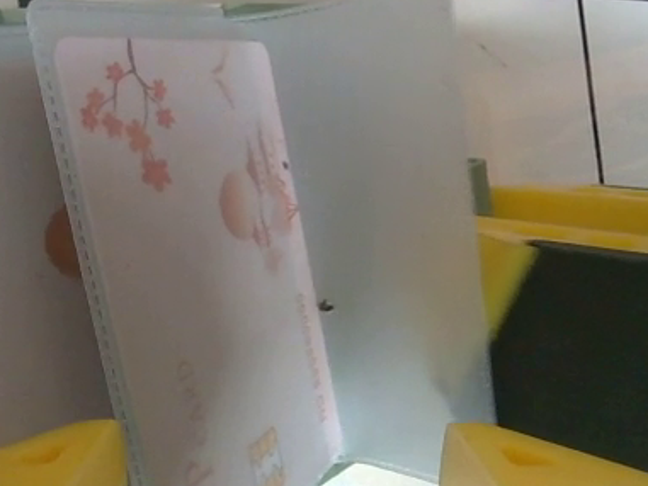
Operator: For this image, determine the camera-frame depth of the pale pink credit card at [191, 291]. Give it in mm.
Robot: Somewhere near 104 millimetres.
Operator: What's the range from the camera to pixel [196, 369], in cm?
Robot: Around 10.4 centimetres.
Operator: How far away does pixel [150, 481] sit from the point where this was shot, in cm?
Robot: 9.4 centimetres from the camera.
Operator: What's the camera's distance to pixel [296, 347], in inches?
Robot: The depth is 5.2 inches.
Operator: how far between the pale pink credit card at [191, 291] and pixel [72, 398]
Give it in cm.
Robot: Straight line: 2.7 centimetres.
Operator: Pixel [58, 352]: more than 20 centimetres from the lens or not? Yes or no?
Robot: no
